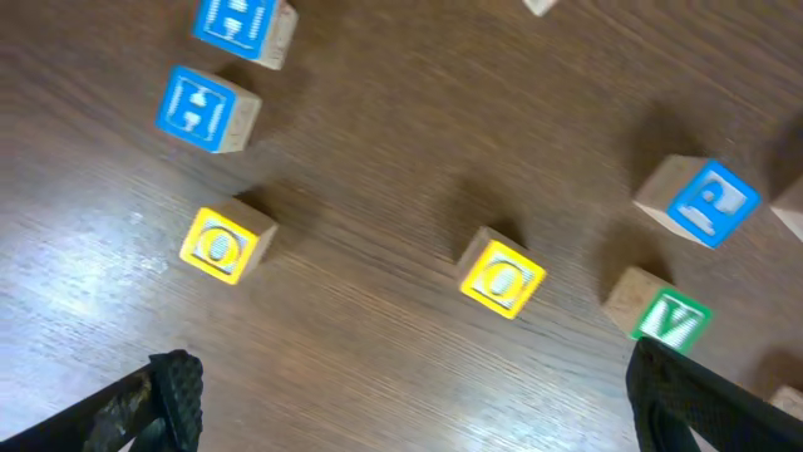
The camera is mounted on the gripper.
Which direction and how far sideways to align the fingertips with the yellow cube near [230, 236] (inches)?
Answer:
Seen from the wrist camera, the yellow cube near [230, 236] is offset from the fingertips by 3.3 inches left.
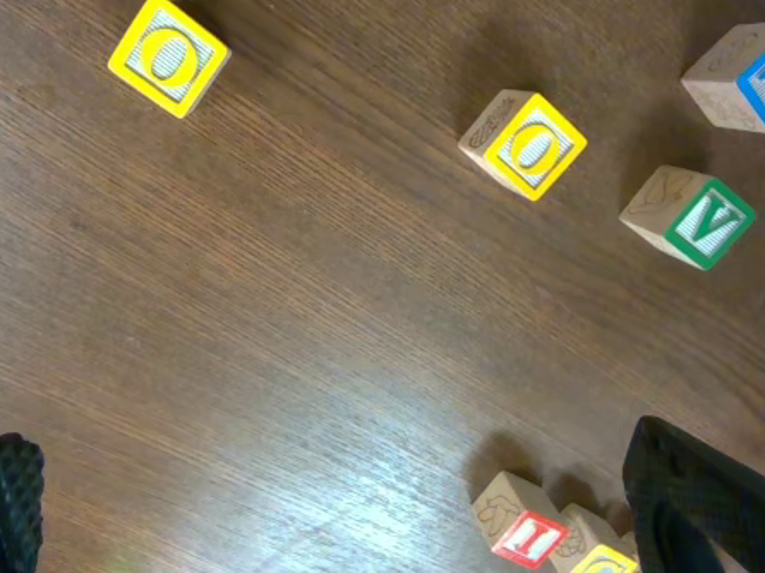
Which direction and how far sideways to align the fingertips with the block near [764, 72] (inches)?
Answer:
Seen from the wrist camera, the block near [764, 72] is offset from the fingertips by 6.7 inches right.
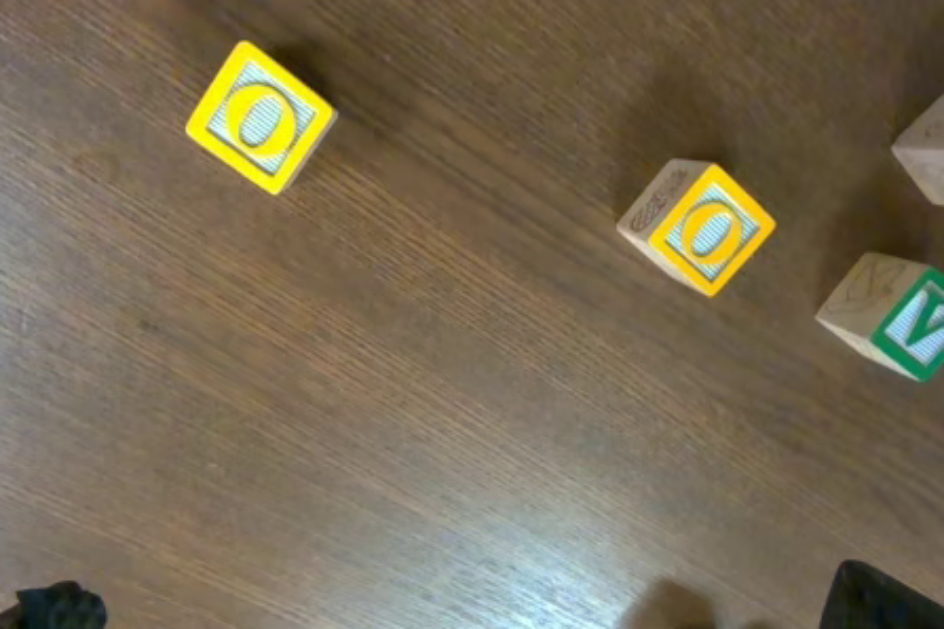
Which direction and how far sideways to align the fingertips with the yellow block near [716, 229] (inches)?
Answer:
Seen from the wrist camera, the yellow block near [716, 229] is offset from the fingertips by 3.4 inches right.
